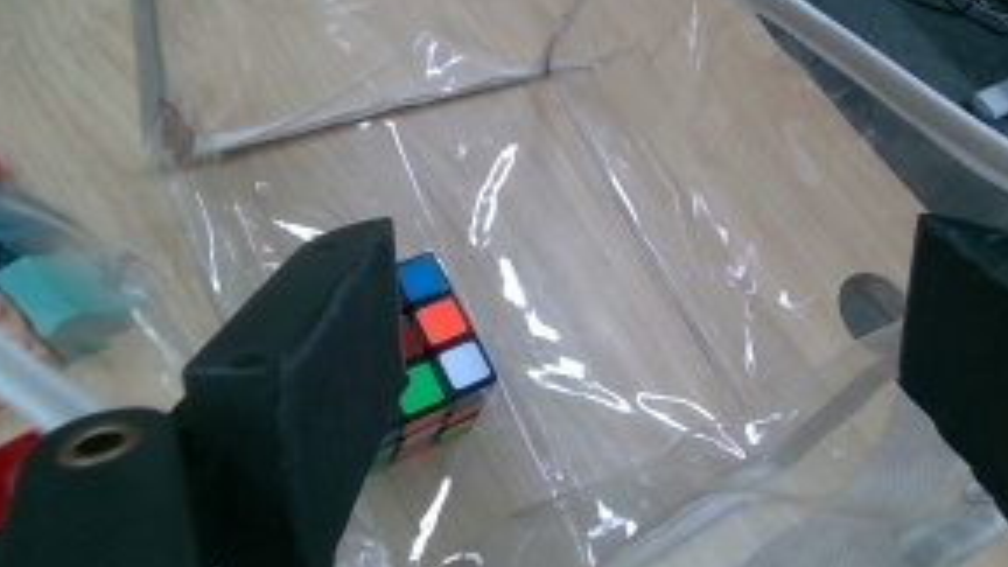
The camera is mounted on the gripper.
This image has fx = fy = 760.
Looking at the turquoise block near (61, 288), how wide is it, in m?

Around 0.028 meters across.

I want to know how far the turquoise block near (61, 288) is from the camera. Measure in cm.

I'd say 26.7 centimeters.

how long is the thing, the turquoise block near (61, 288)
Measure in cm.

It comes to about 4.1 centimeters.

